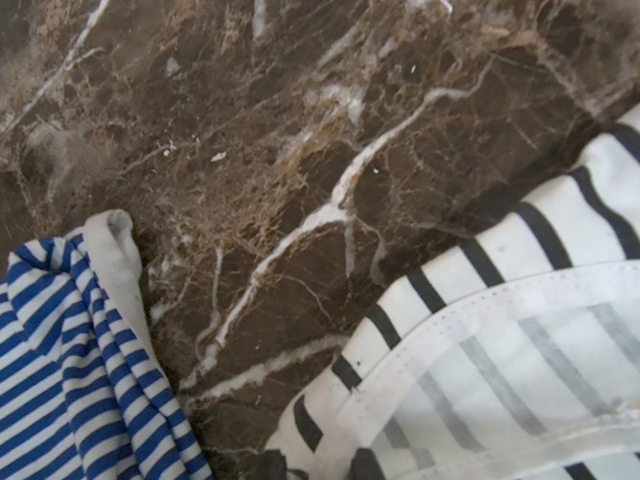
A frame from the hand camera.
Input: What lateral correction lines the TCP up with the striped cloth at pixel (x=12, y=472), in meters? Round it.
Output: Looks like 0.13 meters left.
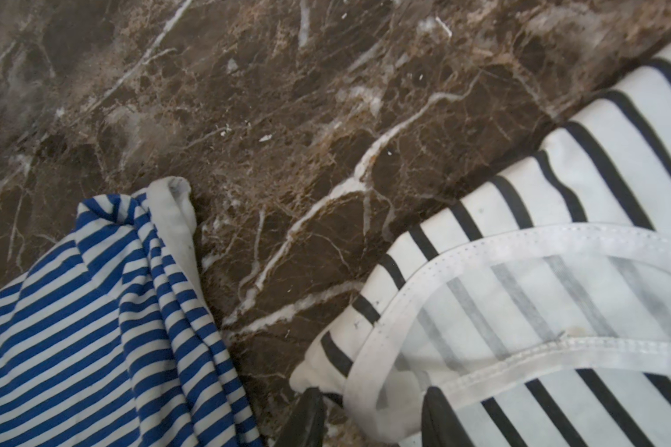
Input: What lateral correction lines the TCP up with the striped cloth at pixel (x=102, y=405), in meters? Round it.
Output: Looks like 0.13 meters left.
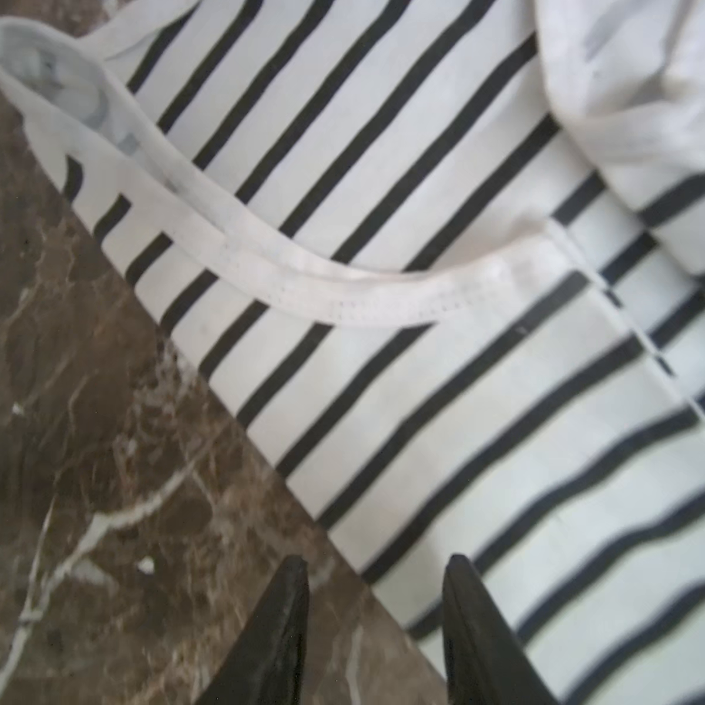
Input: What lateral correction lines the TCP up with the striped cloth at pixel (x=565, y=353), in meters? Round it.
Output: Looks like 0.05 meters right.
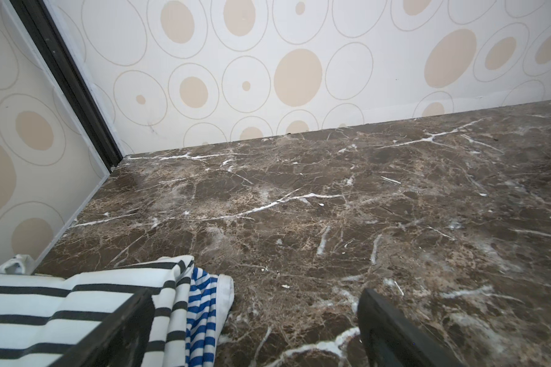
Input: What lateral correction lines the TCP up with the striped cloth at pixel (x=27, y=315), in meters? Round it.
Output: Looks like 0.17 meters left.
